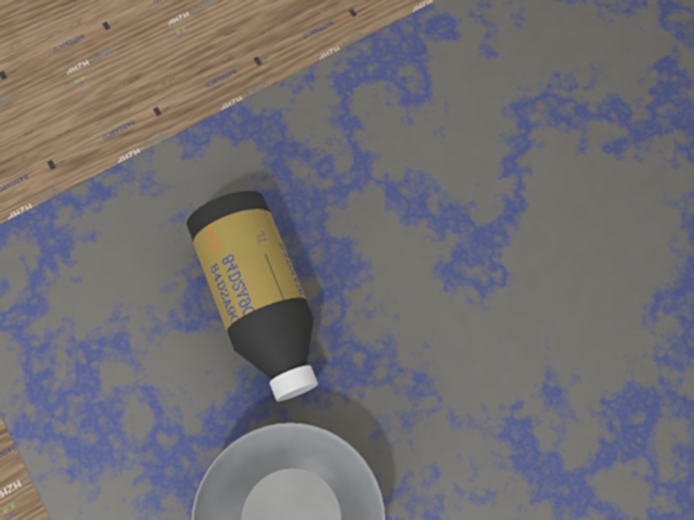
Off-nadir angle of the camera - 18°
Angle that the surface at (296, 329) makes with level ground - 45°
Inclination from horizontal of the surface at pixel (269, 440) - 61°
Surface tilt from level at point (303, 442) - 56°
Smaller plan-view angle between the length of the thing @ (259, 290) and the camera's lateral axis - 67°
